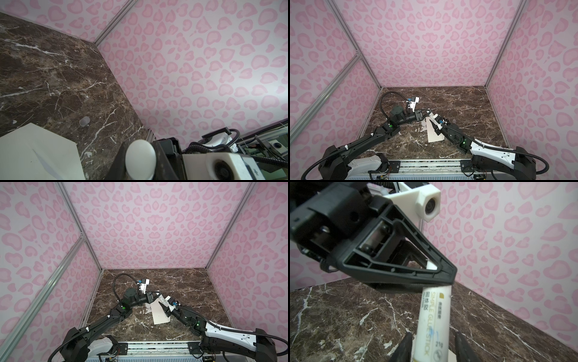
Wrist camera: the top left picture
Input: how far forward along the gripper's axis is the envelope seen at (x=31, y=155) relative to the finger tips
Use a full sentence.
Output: Along where the gripper points, the separation between its tips and the envelope seen at (x=31, y=155) is 0.083 meters.
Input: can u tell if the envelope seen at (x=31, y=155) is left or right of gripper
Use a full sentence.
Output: The envelope seen at (x=31, y=155) is positioned to the gripper's left.
